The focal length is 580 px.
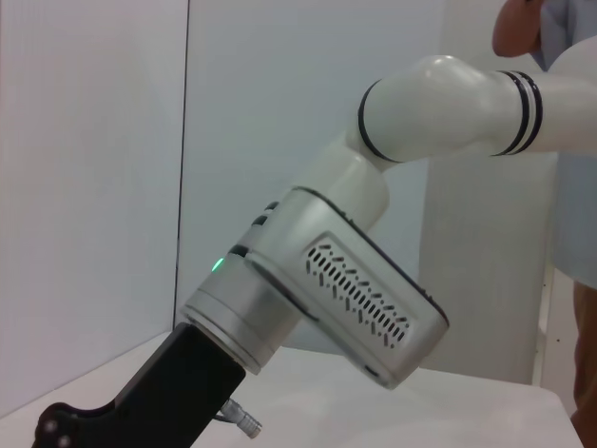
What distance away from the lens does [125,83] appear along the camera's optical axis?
29.01 inches

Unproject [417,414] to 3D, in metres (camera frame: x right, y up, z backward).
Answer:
(0.141, -0.225, -0.691)

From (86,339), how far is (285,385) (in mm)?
255

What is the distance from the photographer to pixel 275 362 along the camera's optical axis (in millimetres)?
833

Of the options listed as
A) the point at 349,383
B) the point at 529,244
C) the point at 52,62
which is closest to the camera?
the point at 52,62

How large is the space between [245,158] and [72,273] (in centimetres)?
32.6

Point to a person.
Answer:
(585, 218)

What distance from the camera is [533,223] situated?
1739 mm

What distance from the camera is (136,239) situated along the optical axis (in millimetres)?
803

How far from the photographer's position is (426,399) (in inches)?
29.16

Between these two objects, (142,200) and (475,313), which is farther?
(475,313)

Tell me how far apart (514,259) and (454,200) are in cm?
25.0

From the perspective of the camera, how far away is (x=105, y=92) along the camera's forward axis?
2.286ft

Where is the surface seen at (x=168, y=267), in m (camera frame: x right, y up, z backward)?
(-0.204, -0.069, -0.907)

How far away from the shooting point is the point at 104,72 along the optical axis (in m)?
0.688

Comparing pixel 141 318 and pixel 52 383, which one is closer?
pixel 52 383

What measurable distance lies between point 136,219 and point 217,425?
0.314 meters

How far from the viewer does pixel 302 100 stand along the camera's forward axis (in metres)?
0.872
